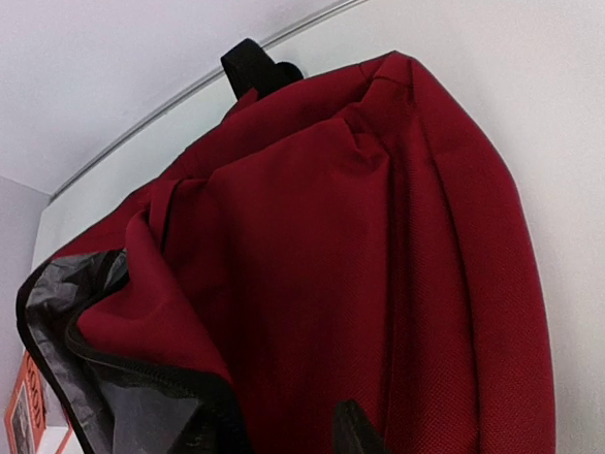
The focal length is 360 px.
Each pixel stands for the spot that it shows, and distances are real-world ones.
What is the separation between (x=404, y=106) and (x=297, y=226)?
0.083 meters

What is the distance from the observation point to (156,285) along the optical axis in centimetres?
17.4

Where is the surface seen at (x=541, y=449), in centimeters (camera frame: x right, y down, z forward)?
(8.1, 7.3, 8.4)

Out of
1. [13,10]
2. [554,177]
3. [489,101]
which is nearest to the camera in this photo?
[554,177]

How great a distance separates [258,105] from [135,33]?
0.820ft

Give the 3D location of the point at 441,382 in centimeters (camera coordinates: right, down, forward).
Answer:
(5.1, 5.6, 11.5)

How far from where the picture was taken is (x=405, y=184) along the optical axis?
0.157 metres

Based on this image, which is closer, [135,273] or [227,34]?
[135,273]

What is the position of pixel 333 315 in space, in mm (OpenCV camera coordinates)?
(14, 38, 150)

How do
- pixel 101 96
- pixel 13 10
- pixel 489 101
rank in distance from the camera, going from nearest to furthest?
pixel 489 101
pixel 13 10
pixel 101 96

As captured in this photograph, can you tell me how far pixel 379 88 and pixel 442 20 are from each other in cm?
13.7

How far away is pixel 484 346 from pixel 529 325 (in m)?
0.018

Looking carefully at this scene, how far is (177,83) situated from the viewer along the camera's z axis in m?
0.440

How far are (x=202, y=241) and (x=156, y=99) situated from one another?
13.89 inches

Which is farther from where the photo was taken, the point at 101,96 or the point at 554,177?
the point at 101,96

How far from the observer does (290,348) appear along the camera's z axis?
0.156 m

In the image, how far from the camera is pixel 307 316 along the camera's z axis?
0.518ft

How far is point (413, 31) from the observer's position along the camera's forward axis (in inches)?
10.04

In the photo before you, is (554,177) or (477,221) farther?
(554,177)

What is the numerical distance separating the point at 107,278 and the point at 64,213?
1.059 feet

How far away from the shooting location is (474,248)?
12.4 centimetres

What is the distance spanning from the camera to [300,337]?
0.155 m

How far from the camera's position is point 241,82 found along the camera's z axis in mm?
264
